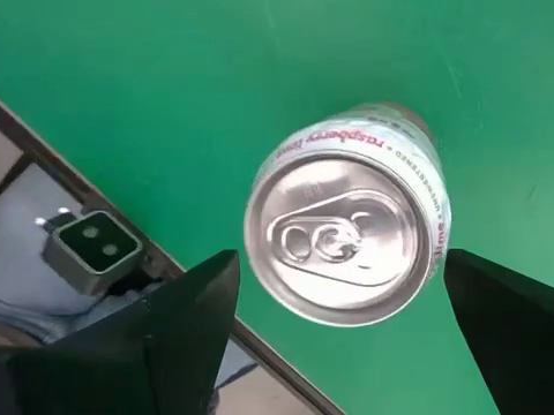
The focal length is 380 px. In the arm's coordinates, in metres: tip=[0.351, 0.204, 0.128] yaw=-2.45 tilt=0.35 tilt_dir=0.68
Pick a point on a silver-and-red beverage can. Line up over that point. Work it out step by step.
Silver-and-red beverage can: at (346, 225)
Spot straight below the gripper: (353, 265)
Gap right in the picture ≈ -0.003 m
Gap up in the picture ≈ 0.013 m
Picture right, in the arm's axes = (cos(yaw), sin(yaw)) = (cos(-2.45), sin(-2.45)) = (-0.770, -0.638)
Picture up, in the arm's axes = (-sin(yaw), cos(yaw)) = (0.638, -0.770)
Move = gap right × picture right + gap up × picture up = -0.003 × (-0.770, -0.638) + 0.013 × (0.638, -0.770) = (0.011, -0.008) m
Goal = tip + move = (0.351, 0.204) + (0.011, -0.008) = (0.362, 0.196) m
Distance to move = √(0.011² + (-0.008)²) = 0.014 m
Already lined up (within 0.02 m)? 0.014 < 0.02, so yes
